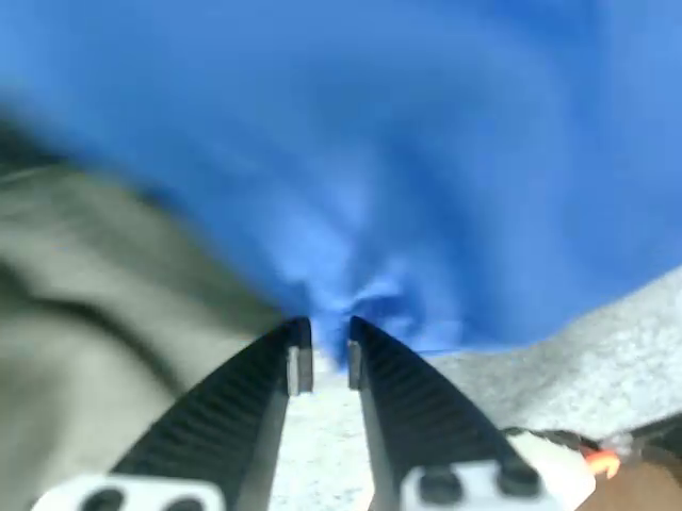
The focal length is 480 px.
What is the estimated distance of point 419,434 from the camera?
8.9 cm

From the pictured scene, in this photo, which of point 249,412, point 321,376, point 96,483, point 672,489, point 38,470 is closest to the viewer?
point 96,483

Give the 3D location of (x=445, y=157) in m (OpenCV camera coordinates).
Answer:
(0.028, -0.026, 0.126)

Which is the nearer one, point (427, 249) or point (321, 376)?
point (427, 249)

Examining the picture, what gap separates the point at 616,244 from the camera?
153 mm

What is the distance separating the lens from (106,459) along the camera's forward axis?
0.476 ft

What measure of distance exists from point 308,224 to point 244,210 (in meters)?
0.018

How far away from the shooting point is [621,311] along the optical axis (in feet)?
0.596

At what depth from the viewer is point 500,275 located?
0.151 meters

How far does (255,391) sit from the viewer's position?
10.1 cm

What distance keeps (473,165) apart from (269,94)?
5.7 cm

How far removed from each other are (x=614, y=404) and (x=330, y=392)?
0.138m

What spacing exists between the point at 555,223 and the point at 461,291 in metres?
0.034

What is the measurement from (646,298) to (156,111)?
17.7cm

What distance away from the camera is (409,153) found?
0.124 meters

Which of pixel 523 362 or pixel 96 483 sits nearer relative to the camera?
pixel 96 483

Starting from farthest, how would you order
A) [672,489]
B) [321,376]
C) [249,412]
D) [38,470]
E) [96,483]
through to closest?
[672,489] > [321,376] > [38,470] > [249,412] > [96,483]

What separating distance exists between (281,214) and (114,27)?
0.177ft

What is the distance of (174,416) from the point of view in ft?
0.302

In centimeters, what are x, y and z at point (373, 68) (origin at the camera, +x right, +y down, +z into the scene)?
(0.7, -4.3, 10.9)

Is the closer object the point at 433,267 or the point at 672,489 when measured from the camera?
the point at 433,267

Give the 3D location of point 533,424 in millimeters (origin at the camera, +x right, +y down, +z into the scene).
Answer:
(87, 76, 219)

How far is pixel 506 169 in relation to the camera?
13.1cm
